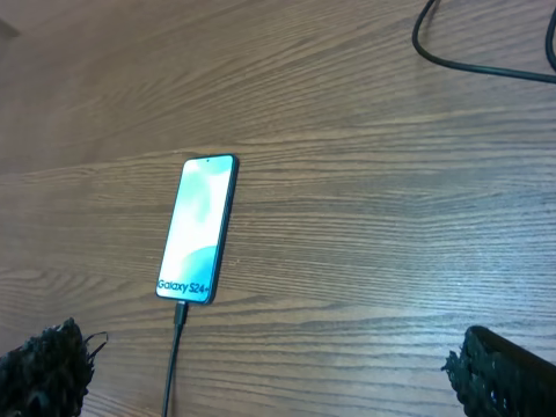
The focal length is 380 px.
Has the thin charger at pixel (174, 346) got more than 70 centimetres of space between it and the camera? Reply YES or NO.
NO
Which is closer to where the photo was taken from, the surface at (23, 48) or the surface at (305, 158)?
the surface at (305, 158)
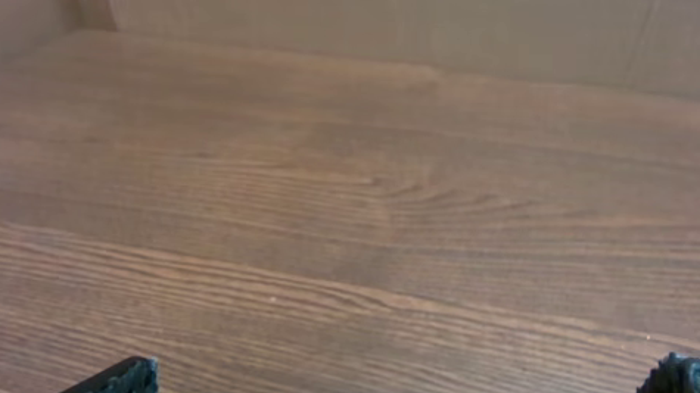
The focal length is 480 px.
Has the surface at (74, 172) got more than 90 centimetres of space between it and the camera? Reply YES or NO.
NO
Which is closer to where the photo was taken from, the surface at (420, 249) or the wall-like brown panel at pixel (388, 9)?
the surface at (420, 249)
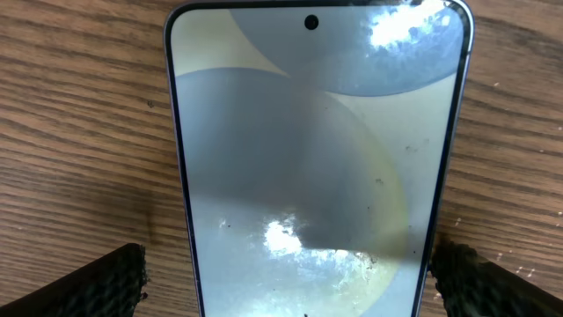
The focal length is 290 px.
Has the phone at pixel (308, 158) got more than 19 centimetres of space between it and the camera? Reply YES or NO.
NO
